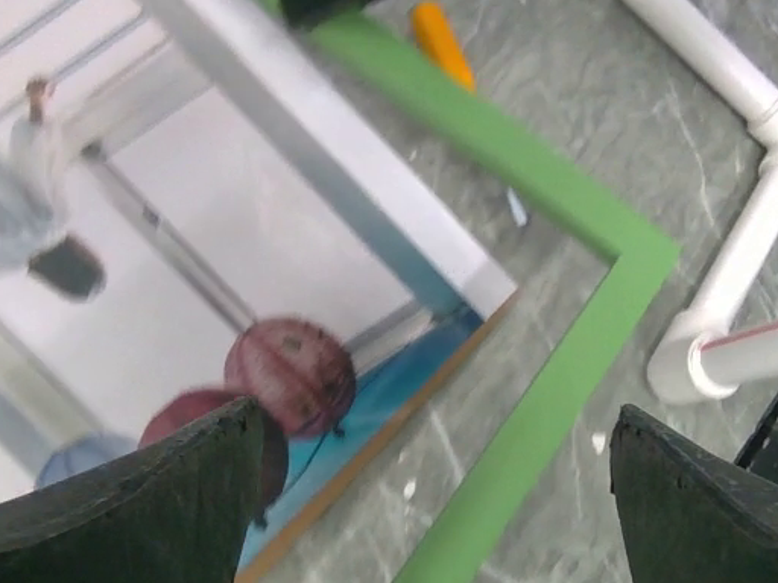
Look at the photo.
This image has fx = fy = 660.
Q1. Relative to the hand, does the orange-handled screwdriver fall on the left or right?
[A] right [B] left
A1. B

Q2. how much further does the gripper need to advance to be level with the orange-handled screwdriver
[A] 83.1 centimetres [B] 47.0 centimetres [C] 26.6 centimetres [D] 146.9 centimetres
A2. C

